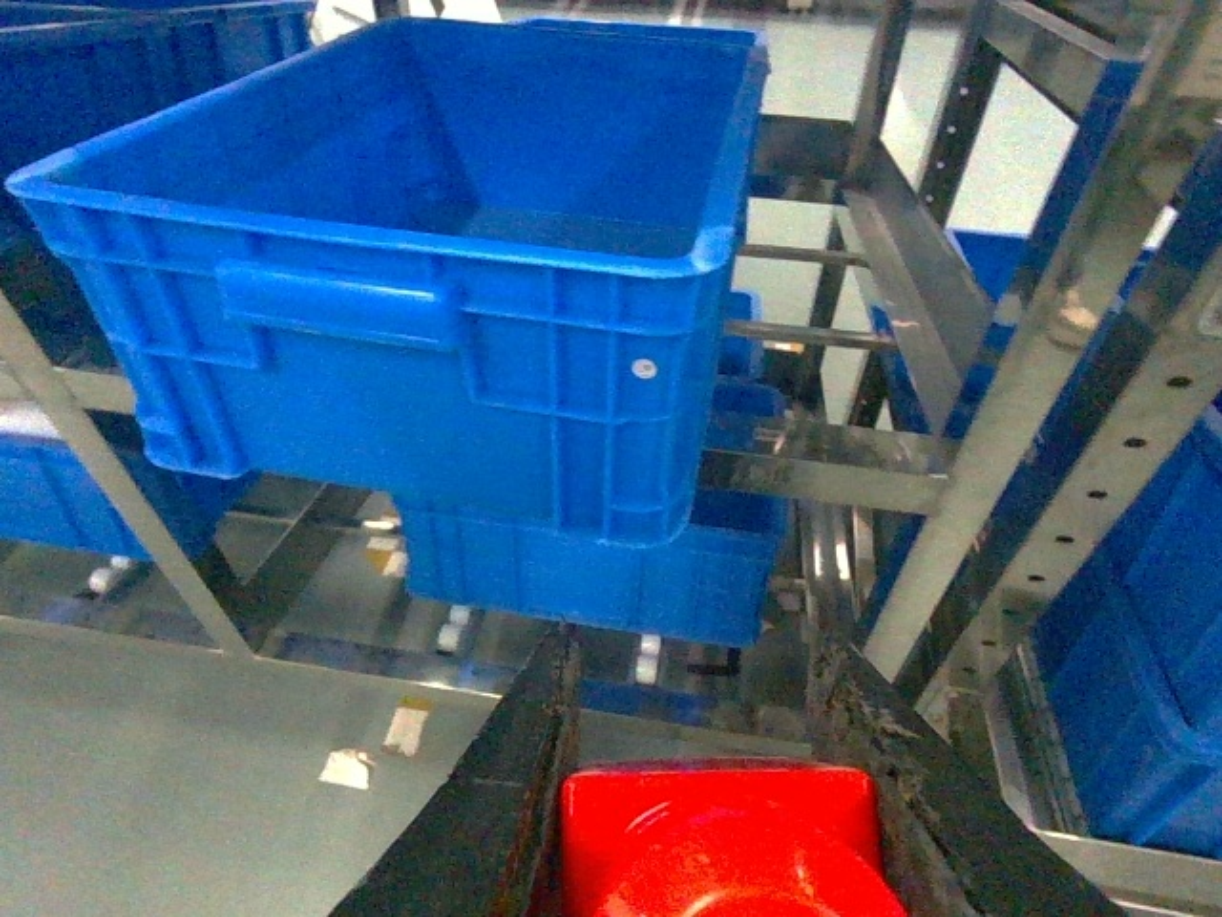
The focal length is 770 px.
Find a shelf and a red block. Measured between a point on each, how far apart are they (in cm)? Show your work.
Shelf: pixel (1070, 365), depth ≈ 42.8 cm
Red block: pixel (716, 839), depth ≈ 6.9 cm
Difference across the image ≈ 26.1 cm
Depth difference = 42.8 - 6.9 = 35.9 cm
Straight-line distance = √(difference across the image² + depth difference²) = √(26.1² + 35.9²) = 44.4 cm
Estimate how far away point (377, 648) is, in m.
0.860
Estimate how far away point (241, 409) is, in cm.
39.9
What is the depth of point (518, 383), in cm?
35.3
